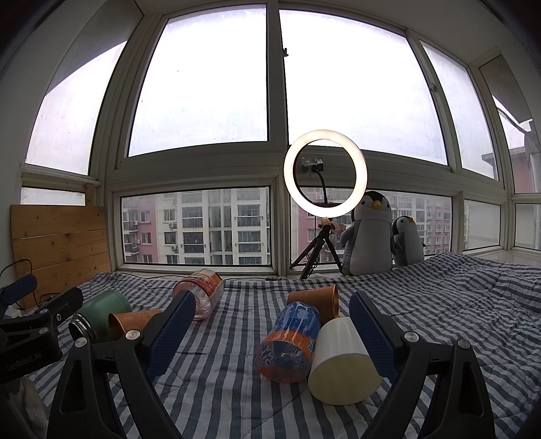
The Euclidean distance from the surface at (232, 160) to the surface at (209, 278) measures 429mm.
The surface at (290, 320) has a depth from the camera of 253mm.
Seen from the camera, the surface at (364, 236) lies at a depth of 636mm.
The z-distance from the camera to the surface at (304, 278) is 593mm.
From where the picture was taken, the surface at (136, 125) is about 664mm away.
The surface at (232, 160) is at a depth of 667mm.
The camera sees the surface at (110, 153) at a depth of 638mm.
